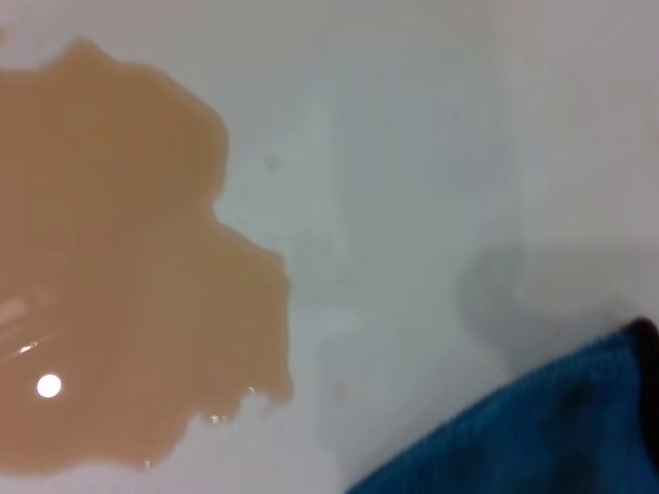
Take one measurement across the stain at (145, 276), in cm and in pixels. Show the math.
True span ≈ 11.5 cm
Edge pixels: (145, 67), (145, 461)
Span in the image = 461 - 67 = 394 px
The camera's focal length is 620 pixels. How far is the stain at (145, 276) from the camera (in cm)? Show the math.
Depth = focal length * true span / span in the image = 620 * 11.5 / 394 = 18.1 cm
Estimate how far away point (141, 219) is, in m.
0.184
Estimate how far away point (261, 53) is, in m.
0.194
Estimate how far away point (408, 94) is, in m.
0.198
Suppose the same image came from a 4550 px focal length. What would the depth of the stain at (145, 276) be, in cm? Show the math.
Depth = focal length * true span / span in the image = 4550 * 11.5 / 394 = 132.8 cm
